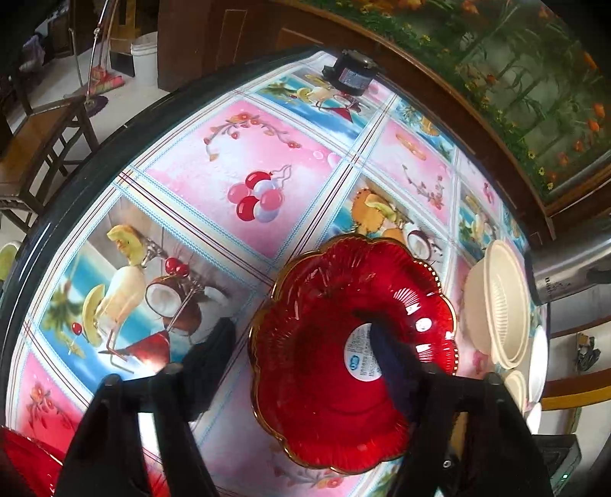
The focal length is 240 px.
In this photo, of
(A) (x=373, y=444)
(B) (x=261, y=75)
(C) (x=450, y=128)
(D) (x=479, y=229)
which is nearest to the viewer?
(A) (x=373, y=444)

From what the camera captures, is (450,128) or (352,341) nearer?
(352,341)

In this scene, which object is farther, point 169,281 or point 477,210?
point 477,210

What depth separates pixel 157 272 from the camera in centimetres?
12.6

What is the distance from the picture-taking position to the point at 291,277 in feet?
0.408

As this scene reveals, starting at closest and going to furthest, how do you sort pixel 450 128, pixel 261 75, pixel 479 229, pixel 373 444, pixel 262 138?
pixel 373 444
pixel 262 138
pixel 261 75
pixel 479 229
pixel 450 128

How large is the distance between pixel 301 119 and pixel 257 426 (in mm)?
263

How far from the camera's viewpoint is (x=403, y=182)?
227 mm

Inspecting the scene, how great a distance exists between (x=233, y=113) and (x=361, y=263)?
177mm

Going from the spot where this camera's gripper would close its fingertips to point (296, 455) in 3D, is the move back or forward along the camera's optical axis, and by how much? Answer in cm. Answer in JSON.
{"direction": "back", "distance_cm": 3.7}

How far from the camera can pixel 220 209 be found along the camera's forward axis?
152mm

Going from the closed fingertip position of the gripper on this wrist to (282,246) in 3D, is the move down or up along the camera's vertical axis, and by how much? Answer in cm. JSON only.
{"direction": "up", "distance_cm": 4.4}

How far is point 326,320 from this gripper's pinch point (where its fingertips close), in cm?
2.8

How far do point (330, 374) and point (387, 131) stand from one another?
278 mm

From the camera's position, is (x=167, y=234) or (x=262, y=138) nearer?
(x=167, y=234)

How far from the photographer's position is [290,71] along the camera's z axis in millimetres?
239

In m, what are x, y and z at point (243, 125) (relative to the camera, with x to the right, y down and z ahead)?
(-0.054, -0.120, 0.183)

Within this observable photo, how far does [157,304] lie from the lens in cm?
12.1

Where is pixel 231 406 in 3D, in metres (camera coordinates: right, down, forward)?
(-0.042, 0.088, 0.116)

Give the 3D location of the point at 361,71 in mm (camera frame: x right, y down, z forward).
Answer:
(75, -240, 224)

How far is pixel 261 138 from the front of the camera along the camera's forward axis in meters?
0.184

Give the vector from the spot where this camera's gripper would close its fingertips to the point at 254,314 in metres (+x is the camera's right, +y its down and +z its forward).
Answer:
(-0.029, -0.001, 0.009)

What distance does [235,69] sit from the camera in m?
0.210

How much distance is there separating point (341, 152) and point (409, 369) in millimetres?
196

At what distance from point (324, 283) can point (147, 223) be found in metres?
0.126

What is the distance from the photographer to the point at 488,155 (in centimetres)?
75.1

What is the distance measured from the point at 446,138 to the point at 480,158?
0.803 m
